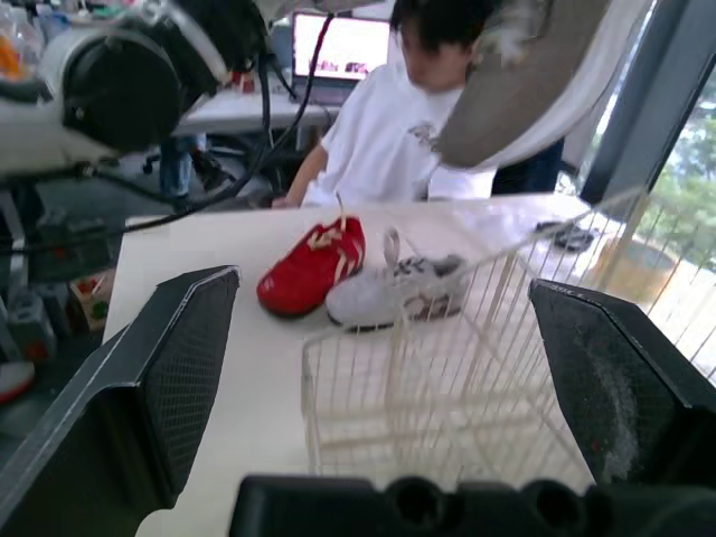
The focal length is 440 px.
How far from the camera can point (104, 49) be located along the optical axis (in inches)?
9.04

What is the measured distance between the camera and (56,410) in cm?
5.6

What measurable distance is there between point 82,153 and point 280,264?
0.934 feet

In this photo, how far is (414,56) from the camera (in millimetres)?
836

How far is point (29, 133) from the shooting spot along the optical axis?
0.805 feet

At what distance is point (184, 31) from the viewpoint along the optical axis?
255 millimetres

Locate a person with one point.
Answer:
(392, 123)

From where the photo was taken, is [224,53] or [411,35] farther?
[411,35]

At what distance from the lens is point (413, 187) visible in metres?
0.979

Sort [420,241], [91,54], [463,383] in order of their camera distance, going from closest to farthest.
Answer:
[91,54]
[463,383]
[420,241]

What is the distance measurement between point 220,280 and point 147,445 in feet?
0.124

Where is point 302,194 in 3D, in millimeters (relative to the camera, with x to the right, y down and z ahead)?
(-142, -185, 1089)

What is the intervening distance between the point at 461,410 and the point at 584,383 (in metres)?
0.347

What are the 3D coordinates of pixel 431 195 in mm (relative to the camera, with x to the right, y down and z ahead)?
(151, -155, 923)

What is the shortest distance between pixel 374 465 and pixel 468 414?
0.104 meters

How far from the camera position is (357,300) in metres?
0.475

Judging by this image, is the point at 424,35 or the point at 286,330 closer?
the point at 286,330

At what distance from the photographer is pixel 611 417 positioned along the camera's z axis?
71 mm
